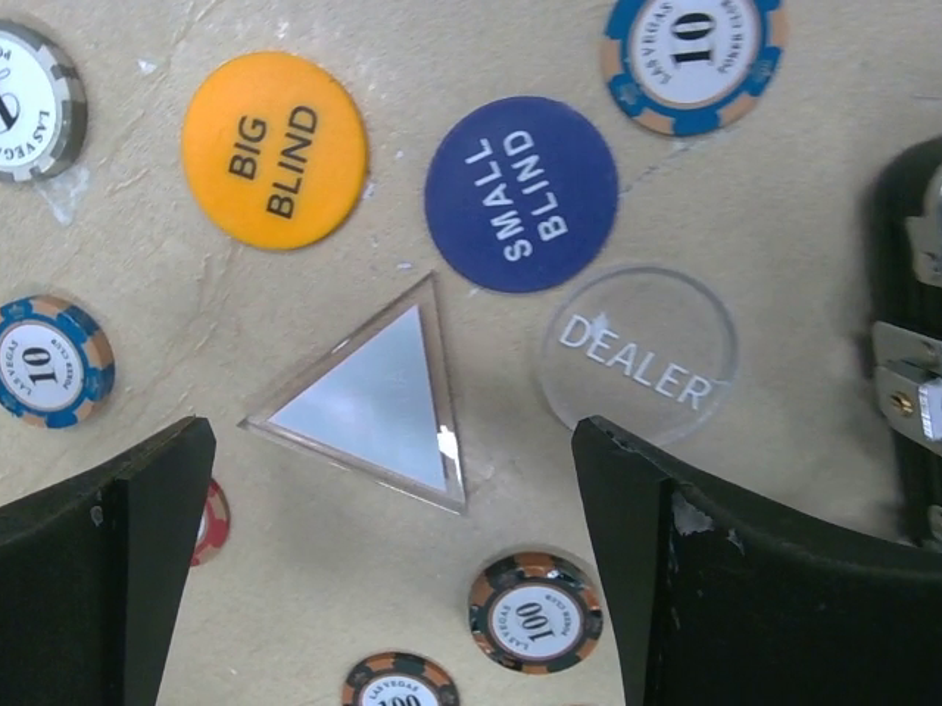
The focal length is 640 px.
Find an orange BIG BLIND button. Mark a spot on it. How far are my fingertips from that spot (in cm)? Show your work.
Where the fingertips would meet: pixel (392, 428), depth ≈ 15.0 cm
Orange BIG BLIND button: pixel (271, 140), depth ≈ 16.2 cm
Forward = object depth − fingertip depth = 16.2 − 15.0 = 1.2 cm
Right of the fingertips ≈ -3.1 cm
Down from the fingertips ≈ -7.2 cm
Total distance = √(forward² + right² + down²) = √(1.2² + (-3.1)² + (-7.2)²) = 7.9 cm
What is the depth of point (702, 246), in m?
0.160
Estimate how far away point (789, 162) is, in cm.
15.1
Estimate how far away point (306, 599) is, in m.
0.207
